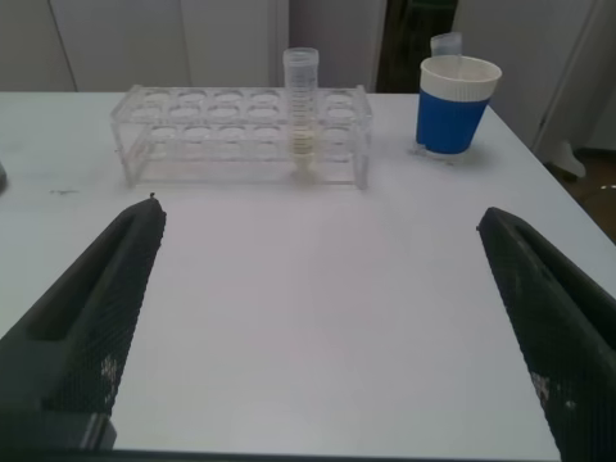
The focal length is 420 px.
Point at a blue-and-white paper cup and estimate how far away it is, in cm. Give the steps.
Location: (465, 90)
Opposite edges: (454, 155), (462, 56)
Apparent size = sqrt((462 - 454)^2 + (155 - 56)^2) = 99 px
Physical size ≈ 10.2 cm
Depth = focal length * physical size / apparent size = 420 * 10.2 / 99 = 43.3 cm
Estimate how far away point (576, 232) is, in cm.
36.0
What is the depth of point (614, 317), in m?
0.082
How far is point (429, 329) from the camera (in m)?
0.283
